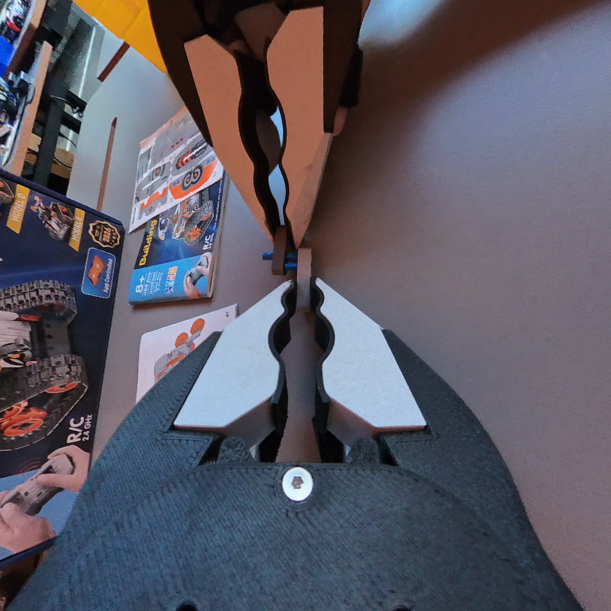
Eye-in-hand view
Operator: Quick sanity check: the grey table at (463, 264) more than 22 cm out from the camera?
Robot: No.
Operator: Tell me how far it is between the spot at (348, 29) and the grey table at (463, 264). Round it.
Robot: Roughly 11 cm.
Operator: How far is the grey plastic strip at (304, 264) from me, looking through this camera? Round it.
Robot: Somewhere near 15 cm.
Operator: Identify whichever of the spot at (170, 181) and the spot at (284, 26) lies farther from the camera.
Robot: I'd go with the spot at (170, 181).
